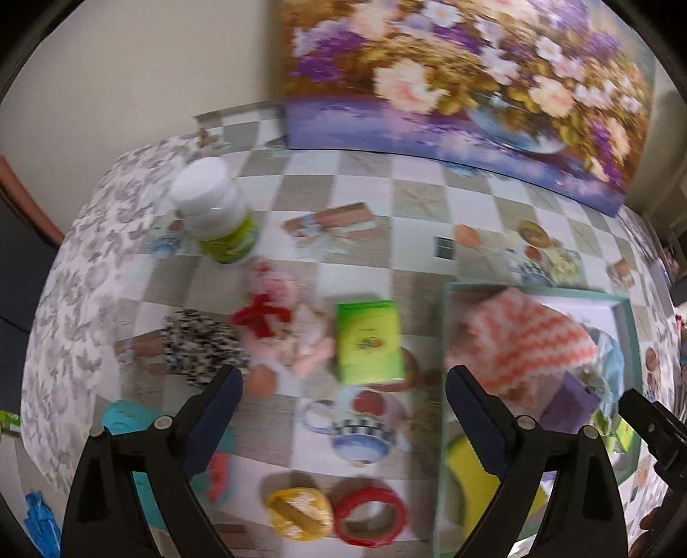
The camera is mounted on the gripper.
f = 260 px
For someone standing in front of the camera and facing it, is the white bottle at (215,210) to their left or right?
right
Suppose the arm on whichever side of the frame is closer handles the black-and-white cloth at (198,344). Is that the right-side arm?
no
